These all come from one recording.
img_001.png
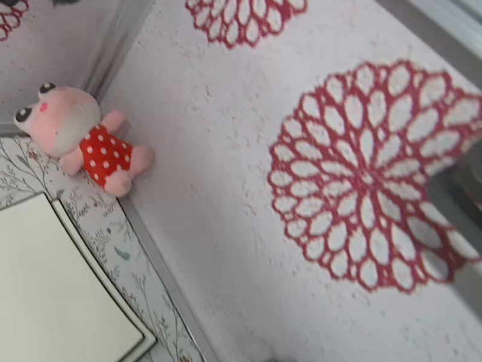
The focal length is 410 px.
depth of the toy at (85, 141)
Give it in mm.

562mm

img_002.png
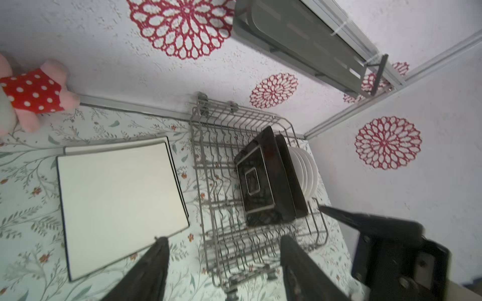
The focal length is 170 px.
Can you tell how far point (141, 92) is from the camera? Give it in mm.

477mm

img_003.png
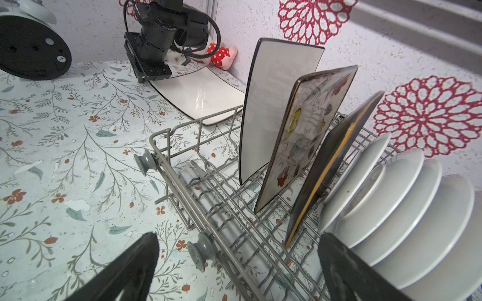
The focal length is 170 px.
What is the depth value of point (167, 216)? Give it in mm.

253mm

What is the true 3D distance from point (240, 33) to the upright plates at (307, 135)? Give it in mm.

521mm

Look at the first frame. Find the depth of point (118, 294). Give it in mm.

483mm

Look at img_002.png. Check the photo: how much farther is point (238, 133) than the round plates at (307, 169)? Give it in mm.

158mm

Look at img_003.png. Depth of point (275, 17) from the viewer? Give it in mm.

523mm

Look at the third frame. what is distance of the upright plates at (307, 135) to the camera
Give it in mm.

281mm

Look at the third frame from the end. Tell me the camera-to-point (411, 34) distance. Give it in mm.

436mm

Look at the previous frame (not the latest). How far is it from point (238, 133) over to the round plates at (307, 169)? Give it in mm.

278mm

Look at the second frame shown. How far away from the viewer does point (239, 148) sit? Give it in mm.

630mm

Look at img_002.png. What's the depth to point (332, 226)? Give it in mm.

745mm

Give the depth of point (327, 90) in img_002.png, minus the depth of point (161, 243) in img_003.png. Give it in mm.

419mm

